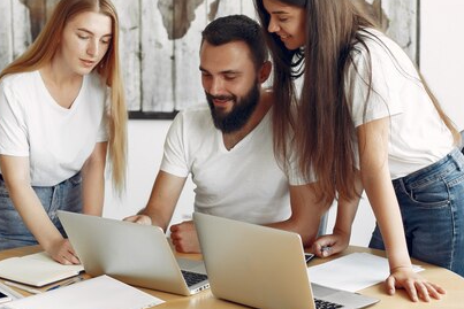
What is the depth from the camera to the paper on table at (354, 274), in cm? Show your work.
Opposite edges: (313, 283), (386, 259)
Actual size across the view ≈ 17.6 cm
Size in pixels = √((386 - 313)² + (283 - 259)²) = 77 px
Focal length ≈ 820 px
Distance from the camera = focal length × actual size / size in pixels = 820 × 17.6 / 77 = 187.4 cm
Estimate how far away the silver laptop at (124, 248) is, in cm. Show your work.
Opposite edges: (68, 240), (205, 269)
Actual size across the view ≈ 30.5 cm
Size in pixels = √((205 - 68)² + (269 - 240)²) = 140 px
Distance from the camera = focal length × actual size / size in pixels = 820 × 30.5 / 140 = 178.6 cm
